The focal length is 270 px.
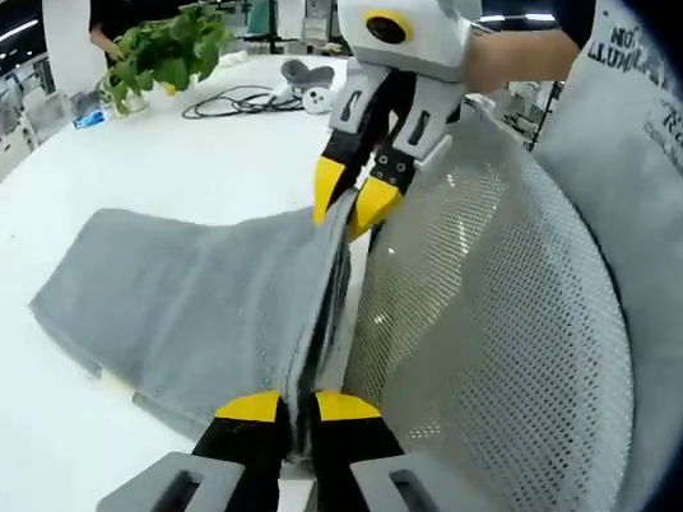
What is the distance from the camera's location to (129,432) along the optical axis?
0.125 m

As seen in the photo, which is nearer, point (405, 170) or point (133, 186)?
point (405, 170)

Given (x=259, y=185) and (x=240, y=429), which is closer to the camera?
(x=240, y=429)

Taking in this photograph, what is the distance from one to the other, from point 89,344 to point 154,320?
74 millimetres

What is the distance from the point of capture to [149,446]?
4.92 inches

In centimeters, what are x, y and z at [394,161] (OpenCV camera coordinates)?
(3.4, -6.0, 16.1)

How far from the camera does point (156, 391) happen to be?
148mm

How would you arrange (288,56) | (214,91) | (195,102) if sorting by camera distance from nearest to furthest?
1. (195,102)
2. (214,91)
3. (288,56)

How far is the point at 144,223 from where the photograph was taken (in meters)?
0.245

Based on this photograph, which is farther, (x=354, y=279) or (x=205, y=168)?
(x=205, y=168)

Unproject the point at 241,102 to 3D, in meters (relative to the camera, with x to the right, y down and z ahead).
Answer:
(-0.228, -0.374, 0.543)

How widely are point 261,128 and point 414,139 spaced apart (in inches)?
16.06

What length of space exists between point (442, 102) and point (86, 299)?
1.123 ft

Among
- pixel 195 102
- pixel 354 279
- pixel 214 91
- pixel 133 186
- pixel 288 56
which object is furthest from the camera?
pixel 288 56

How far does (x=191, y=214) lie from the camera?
286mm

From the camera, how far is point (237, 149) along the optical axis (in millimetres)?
401

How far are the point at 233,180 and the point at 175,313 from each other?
8.51 inches

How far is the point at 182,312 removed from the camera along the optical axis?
7.53 inches

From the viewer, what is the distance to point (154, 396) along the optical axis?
14.7cm

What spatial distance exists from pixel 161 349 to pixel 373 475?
0.192m

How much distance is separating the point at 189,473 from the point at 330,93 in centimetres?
64.3

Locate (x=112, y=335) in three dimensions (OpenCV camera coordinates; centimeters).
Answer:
(-19.1, 6.6, 15.9)

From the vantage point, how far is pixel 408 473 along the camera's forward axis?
5.0 cm
